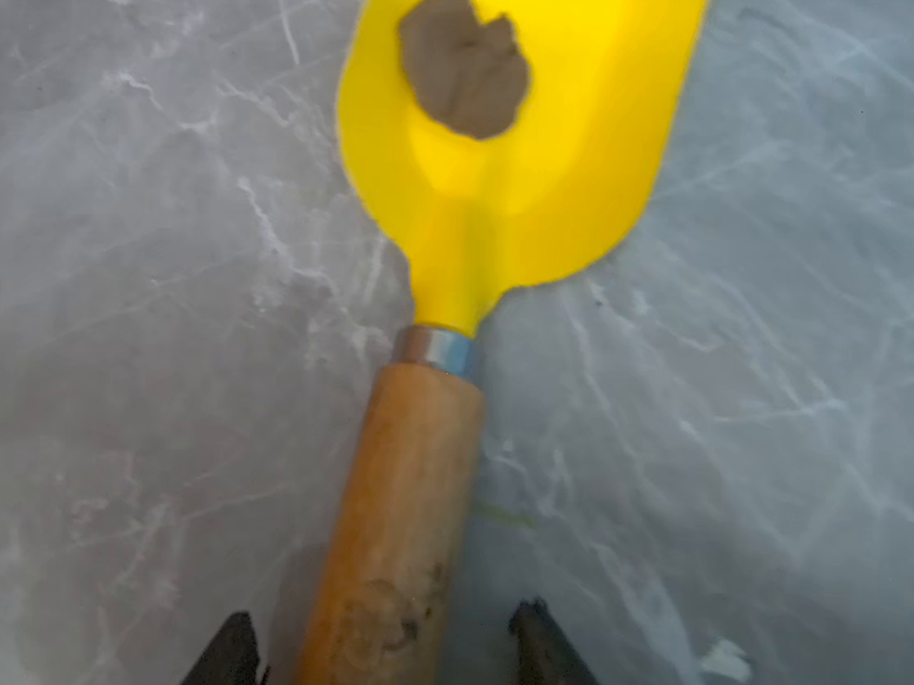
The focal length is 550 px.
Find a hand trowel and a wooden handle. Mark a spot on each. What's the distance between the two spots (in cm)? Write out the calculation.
Hand trowel: at (522, 128), depth ≈ 12.1 cm
Wooden handle: at (403, 511), depth ≈ 9.3 cm
Gap in the image plane ≈ 7.5 cm
Depth gap = 12.1 - 9.3 = 2.8 cm
Straight-line distance = sqrt(gap in the image plane^2 + depth gap^2) = sqrt(7.5^2 + 2.8^2) = 8.0 cm
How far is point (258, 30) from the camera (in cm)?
16.3
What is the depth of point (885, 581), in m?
0.095
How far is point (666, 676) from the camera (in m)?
0.097
